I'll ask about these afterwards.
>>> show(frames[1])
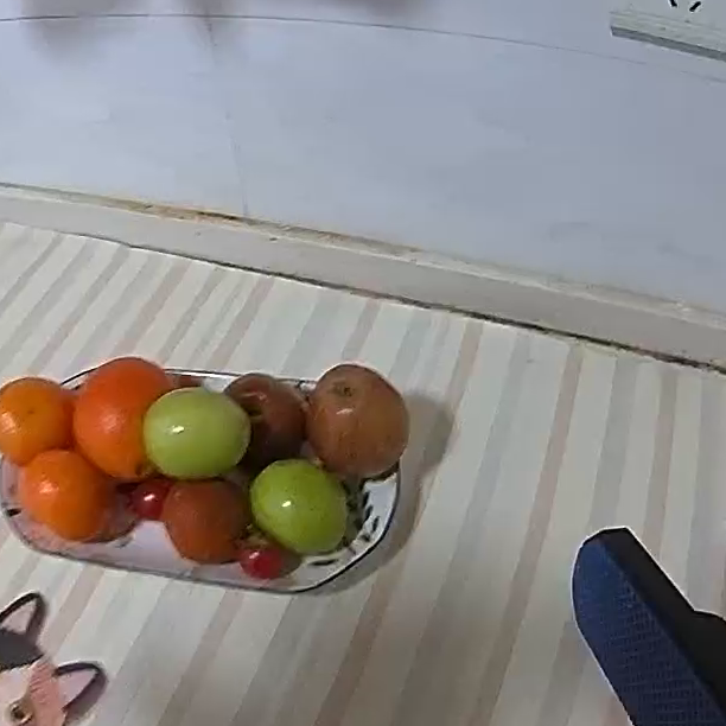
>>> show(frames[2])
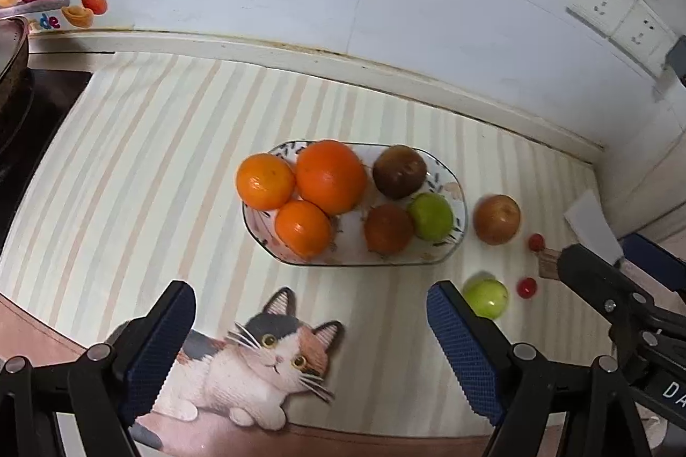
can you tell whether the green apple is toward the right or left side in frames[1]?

Left.

